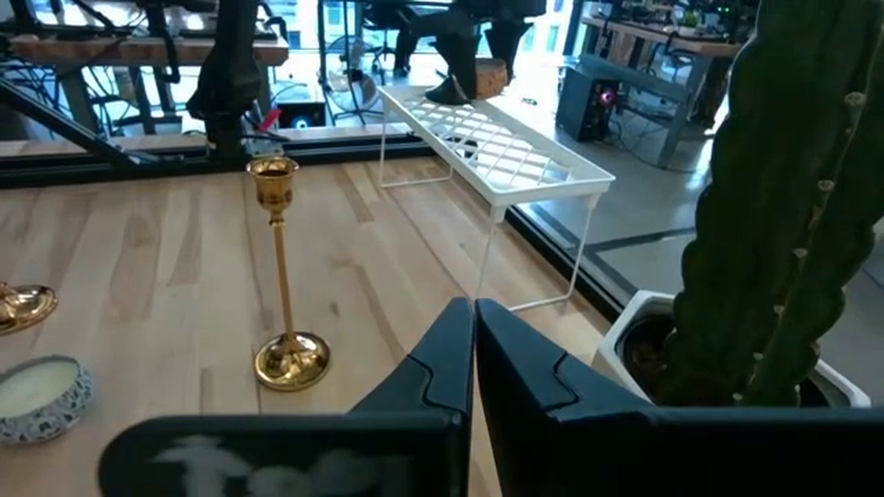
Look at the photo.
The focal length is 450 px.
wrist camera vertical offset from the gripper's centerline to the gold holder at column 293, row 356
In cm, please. Estimate: 17.2 centimetres down.
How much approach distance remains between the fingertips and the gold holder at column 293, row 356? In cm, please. I'd say 23.4 centimetres.
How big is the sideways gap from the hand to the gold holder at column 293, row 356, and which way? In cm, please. My estimate is 13.8 centimetres left.
